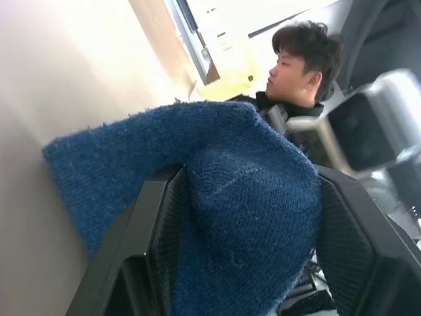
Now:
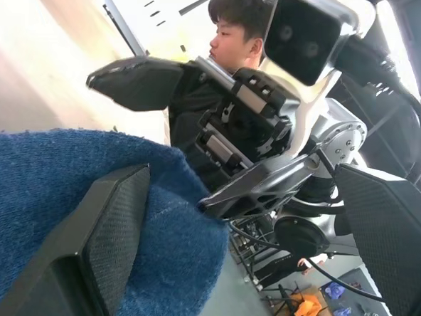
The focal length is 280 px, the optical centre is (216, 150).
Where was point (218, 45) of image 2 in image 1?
[277, 74]
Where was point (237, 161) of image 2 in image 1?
hidden
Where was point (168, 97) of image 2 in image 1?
hidden
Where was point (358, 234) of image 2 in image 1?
on the gripper
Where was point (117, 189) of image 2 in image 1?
on the gripper
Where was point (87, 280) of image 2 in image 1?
on the gripper
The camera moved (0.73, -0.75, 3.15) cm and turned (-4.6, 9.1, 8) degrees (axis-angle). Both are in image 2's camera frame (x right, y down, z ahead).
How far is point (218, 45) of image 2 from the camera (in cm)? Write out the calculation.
Match in image 1: (277, 74)
Lens distortion: small
Corrected for the turn = (277, 74) rotated by (4.6, -9.1, -8) degrees = (220, 46)
Shift in x = 220 - 218 = 2 px, too small to triangulate
Estimated depth: about 88.4 cm
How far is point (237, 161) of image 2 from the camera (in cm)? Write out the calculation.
Match in image 1: hidden, so can't triangulate
Estimated depth: about 16.3 cm
